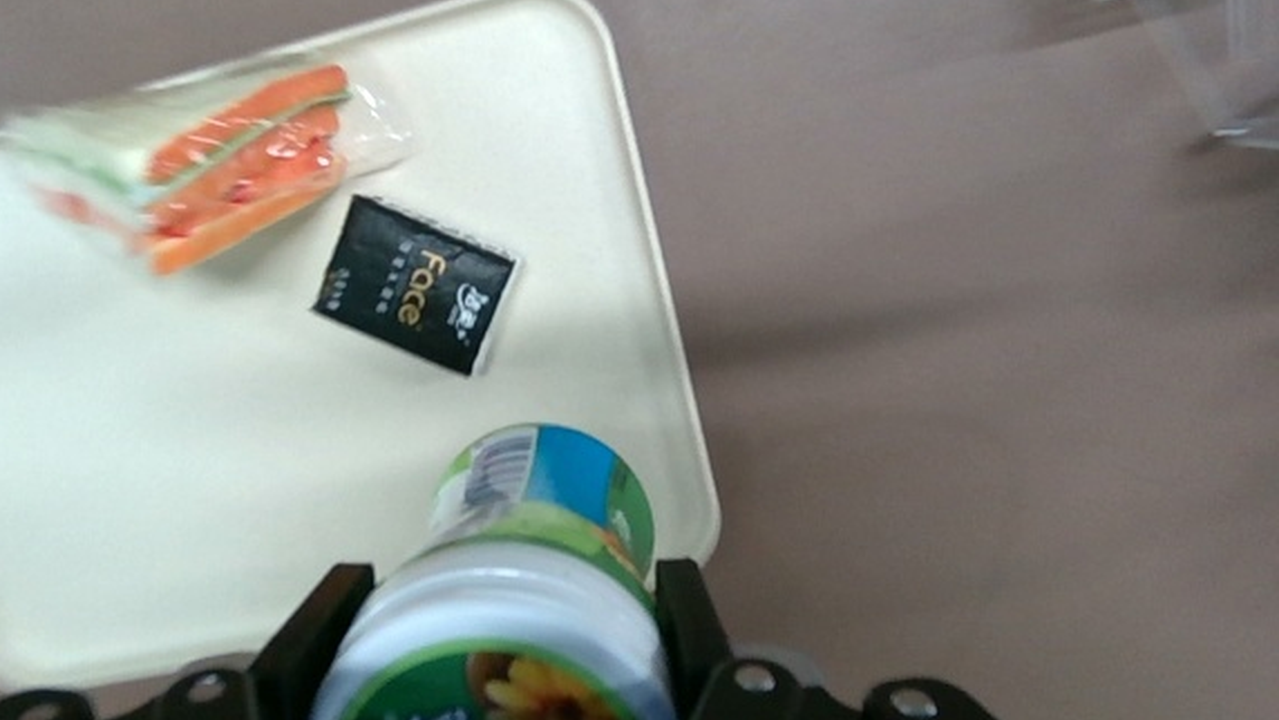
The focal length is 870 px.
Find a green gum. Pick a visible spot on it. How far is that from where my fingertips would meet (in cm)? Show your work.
Where the fingertips would meet: at (519, 592), depth: about 15.5 cm
Green gum: at (519, 654), depth: about 11.0 cm
Ahead = object depth - fingertip depth = 11.0 - 15.5 = -4.5 cm
Right of the fingertips: about 0.3 cm
Down from the fingertips: about -0.7 cm
Total distance = sqrt(ahead^2 + right^2 + down^2) = sqrt((-4.5)^2 + 0.3^2 + (-0.7)^2) = 4.6 cm
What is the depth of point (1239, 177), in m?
0.346
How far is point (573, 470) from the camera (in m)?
0.167
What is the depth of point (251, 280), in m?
0.393
